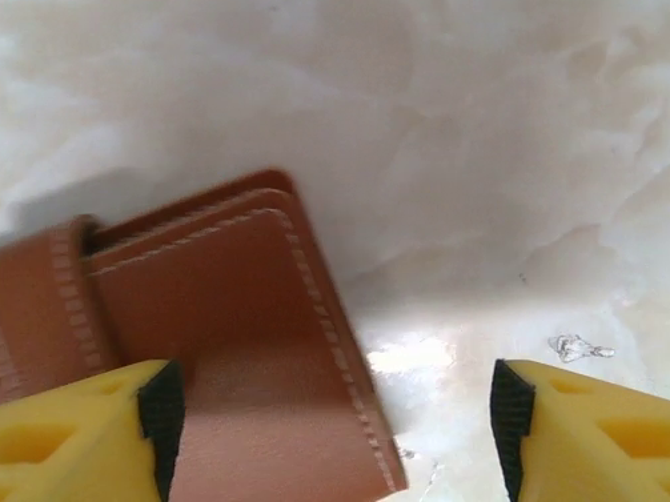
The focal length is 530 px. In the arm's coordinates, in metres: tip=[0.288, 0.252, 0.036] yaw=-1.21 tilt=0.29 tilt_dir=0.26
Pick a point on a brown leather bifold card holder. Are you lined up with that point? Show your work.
Brown leather bifold card holder: pixel (215, 281)
Spot straight below the gripper: (335, 357)
Error right in the picture ≈ -0.024 m
Error up in the picture ≈ 0.016 m
Picture right, in the arm's axes = (cos(yaw), sin(yaw)) = (cos(-1.21), sin(-1.21)) = (0.353, -0.936)
Picture up, in the arm's axes = (-sin(yaw), cos(yaw)) = (0.936, 0.353)
Move = error right × picture right + error up × picture up = -0.024 × (0.353, -0.936) + 0.016 × (0.936, 0.353) = (0.007, 0.028) m
New position = tip + move = (0.288, 0.252) + (0.007, 0.028) = (0.295, 0.280) m
Distance to move = √(0.007² + 0.028²) = 0.029 m
Lined up (within 0.02 m)? 0.029 ≥ 0.02, so no
